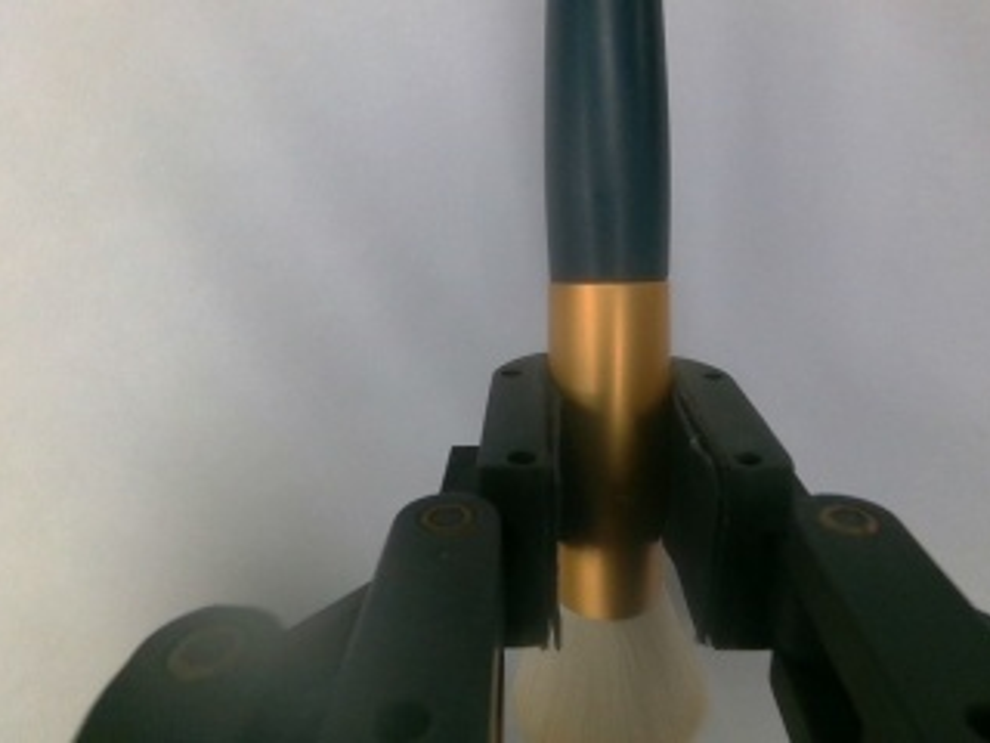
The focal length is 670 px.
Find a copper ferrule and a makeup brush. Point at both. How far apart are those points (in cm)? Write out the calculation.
Copper ferrule: pixel (607, 317), depth ≈ 8.0 cm
Makeup brush: pixel (604, 103), depth ≈ 7.9 cm
Offset across the image ≈ 2.5 cm
Depth offset = 8.0 - 7.9 = 0.1 cm
Straight-line distance = sqrt(offset across the image^2 + depth offset^2) = sqrt(2.5^2 + 0.1^2) = 2.5 cm
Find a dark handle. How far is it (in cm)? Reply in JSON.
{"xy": [607, 162], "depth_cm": 7.9}
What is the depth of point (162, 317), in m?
0.136
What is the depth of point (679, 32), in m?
0.126
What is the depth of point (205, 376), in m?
0.137
